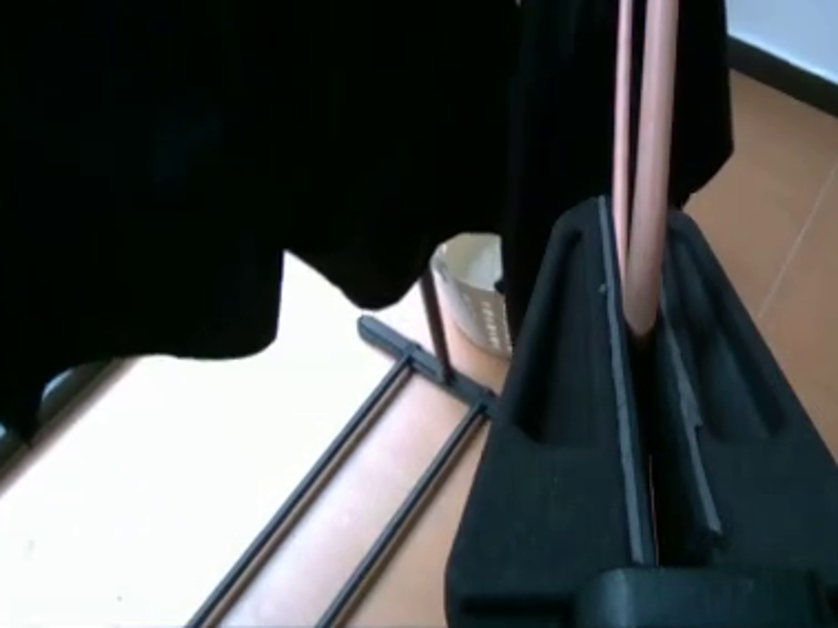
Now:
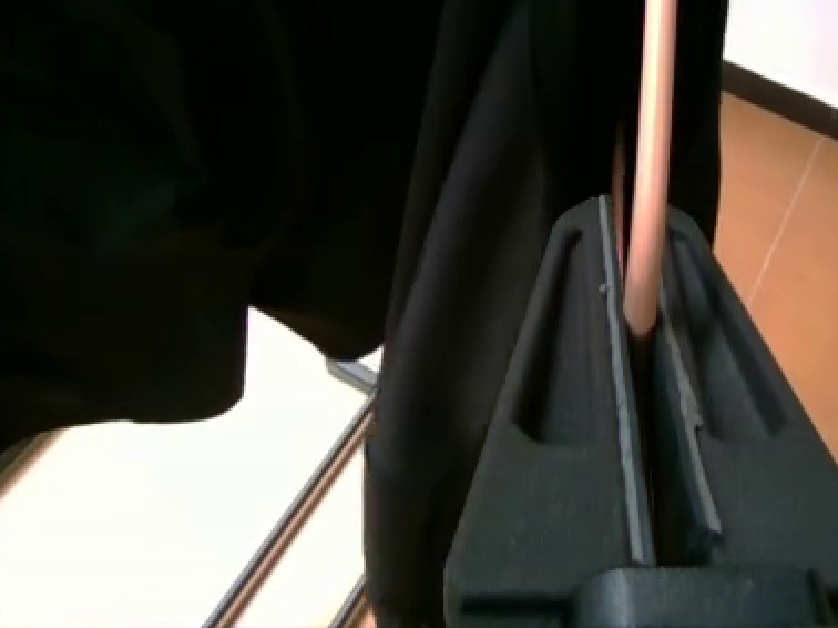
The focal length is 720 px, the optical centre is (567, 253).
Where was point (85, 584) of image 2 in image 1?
[124, 520]
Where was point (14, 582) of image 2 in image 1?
[60, 514]
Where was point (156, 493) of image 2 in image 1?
[192, 440]
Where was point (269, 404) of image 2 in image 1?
[302, 363]
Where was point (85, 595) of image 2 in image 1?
[124, 530]
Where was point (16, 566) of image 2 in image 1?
[62, 499]
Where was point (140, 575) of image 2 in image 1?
[175, 515]
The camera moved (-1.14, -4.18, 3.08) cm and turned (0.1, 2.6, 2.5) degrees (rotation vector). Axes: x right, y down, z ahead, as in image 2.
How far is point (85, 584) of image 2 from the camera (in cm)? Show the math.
Match in image 1: (124, 520)
Lens distortion: too large to triangulate
Depth by eye ≈ 109.3 cm
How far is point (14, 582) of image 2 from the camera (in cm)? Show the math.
Match in image 1: (60, 514)
Lens distortion: too large to triangulate
Depth by eye ≈ 108.8 cm
